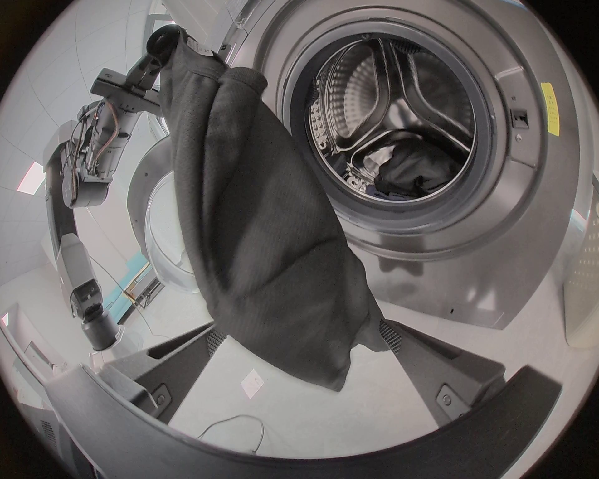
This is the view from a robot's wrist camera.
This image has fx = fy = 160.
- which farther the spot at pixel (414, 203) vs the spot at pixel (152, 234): spot at pixel (152, 234)
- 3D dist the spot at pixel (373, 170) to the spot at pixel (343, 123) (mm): 189
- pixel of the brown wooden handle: No brown wooden handle in this image.
